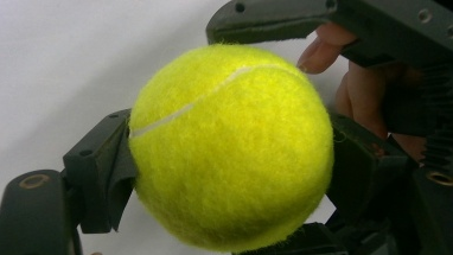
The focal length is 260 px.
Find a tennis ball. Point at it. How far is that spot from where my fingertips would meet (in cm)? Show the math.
Where the fingertips would meet: at (223, 131), depth ≈ 10.8 cm
Tennis ball: at (230, 139), depth ≈ 5.6 cm
Forward = object depth - fingertip depth = 5.6 - 10.8 = -5.2 cm
Right of the fingertips ≈ -0.1 cm
Down from the fingertips ≈ 0.4 cm
Distance = √(forward² + right² + down²) = √((-5.2)² + (-0.1)² + 0.4²) = 5.2 cm
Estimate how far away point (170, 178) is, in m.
0.061
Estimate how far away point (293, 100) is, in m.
0.061
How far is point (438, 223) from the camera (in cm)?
4.8
